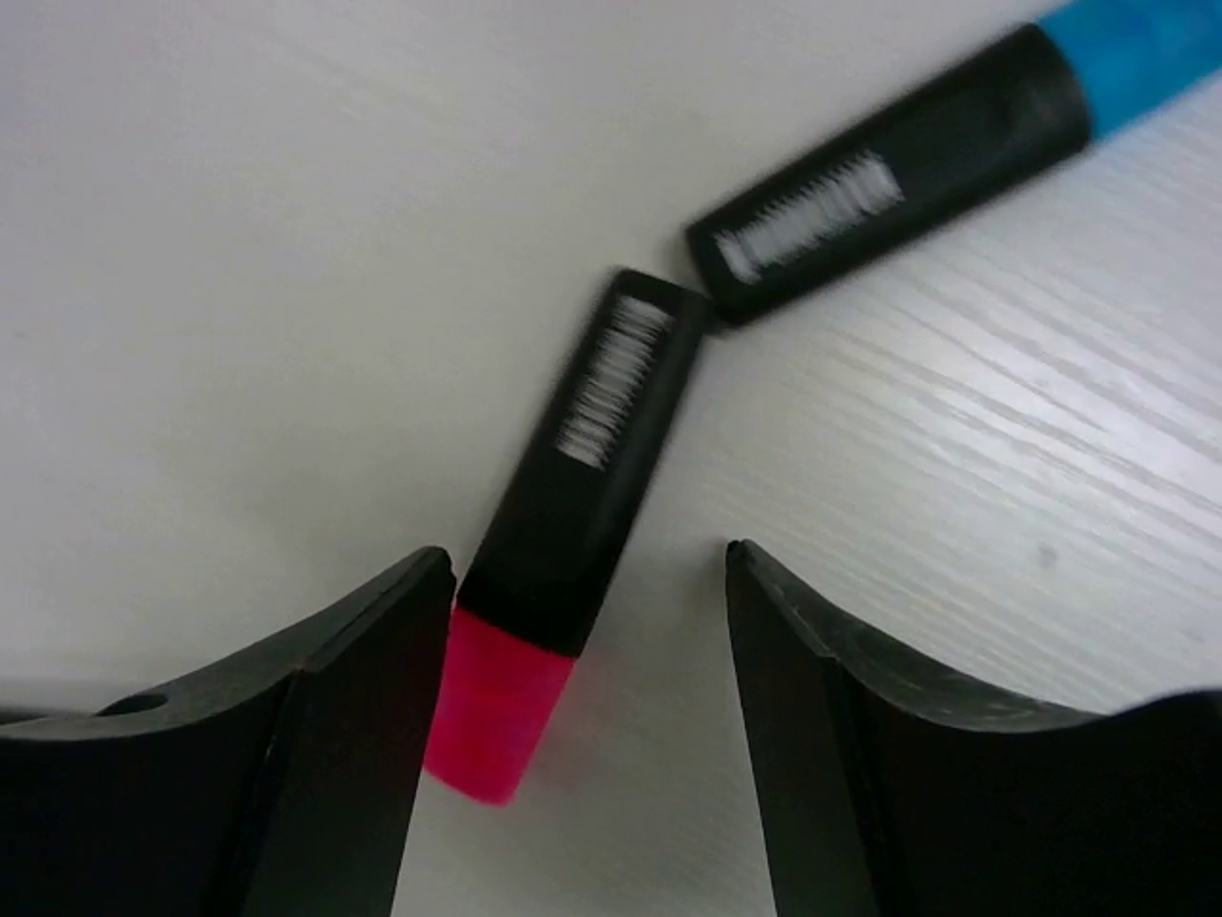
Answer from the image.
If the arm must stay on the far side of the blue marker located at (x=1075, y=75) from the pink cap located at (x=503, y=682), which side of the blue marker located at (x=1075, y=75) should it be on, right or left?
right

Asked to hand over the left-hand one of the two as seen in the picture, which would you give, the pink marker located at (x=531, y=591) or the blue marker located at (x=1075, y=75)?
the pink marker

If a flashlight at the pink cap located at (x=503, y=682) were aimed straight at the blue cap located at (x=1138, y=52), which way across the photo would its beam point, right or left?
right

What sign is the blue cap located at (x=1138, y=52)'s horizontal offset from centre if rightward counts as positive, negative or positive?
positive

